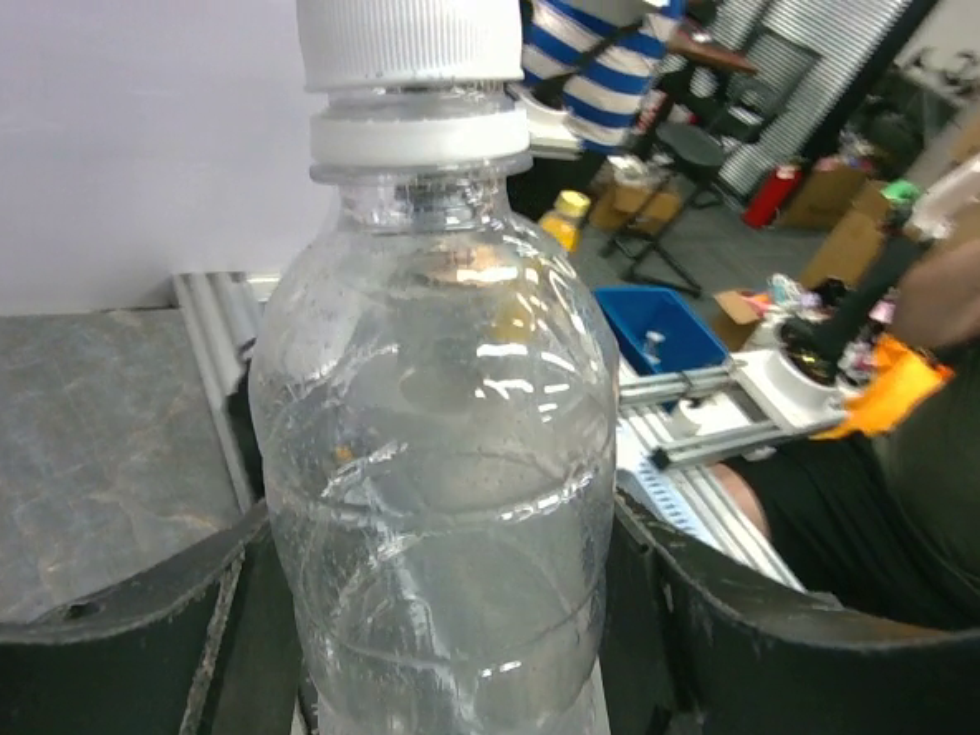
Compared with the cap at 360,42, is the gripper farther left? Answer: No.
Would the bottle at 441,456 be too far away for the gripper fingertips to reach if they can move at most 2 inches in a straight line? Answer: Yes.
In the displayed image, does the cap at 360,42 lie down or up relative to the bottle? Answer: Up.
